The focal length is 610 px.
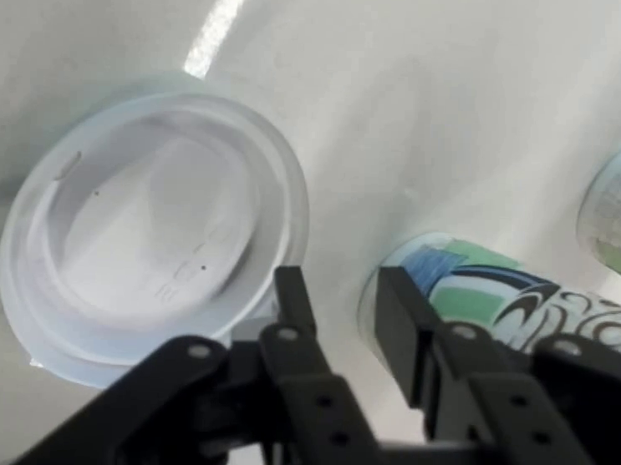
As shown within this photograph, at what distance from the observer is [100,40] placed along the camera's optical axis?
0.509ft

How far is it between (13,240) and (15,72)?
0.05 m

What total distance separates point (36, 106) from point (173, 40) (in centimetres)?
4.1

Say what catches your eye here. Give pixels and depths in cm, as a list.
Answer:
- glossy white counter (431, 23): 21.0 cm
- white lid (155, 225): 18.7 cm

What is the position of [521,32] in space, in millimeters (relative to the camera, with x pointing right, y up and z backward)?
(75, 73, -233)

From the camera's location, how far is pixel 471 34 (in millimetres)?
221

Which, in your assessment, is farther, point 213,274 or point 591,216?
point 591,216

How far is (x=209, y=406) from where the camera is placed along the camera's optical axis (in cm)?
11.5

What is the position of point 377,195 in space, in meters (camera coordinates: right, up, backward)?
(0.024, 0.014, -0.232)

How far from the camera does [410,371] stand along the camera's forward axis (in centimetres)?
14.5

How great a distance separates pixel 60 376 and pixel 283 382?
0.12 metres

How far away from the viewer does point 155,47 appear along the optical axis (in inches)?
6.45

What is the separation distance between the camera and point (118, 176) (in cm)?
17.4

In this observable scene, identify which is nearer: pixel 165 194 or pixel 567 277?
pixel 165 194

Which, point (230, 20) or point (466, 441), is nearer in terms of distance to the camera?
point (466, 441)

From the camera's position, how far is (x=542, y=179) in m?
0.28

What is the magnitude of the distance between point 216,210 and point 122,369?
63 millimetres

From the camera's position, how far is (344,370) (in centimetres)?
26.7
